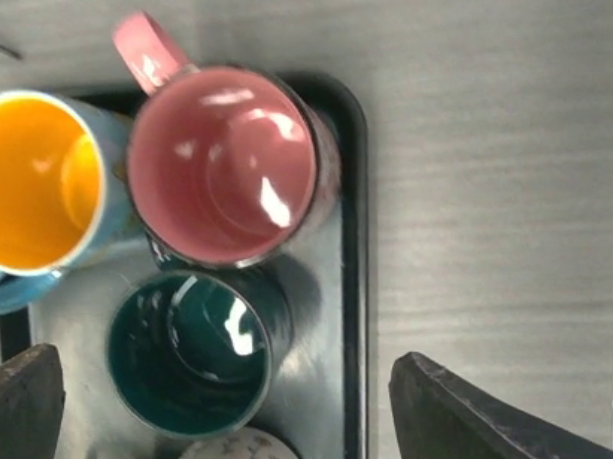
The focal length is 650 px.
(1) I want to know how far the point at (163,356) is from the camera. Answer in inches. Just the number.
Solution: 14.7
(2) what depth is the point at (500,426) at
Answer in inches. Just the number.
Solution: 3.9
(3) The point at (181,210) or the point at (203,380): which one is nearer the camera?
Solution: point at (181,210)
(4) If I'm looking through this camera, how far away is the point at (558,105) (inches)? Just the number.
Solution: 14.6
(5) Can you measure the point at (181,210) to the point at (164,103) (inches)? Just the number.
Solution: 2.5
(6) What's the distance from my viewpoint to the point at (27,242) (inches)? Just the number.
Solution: 12.7
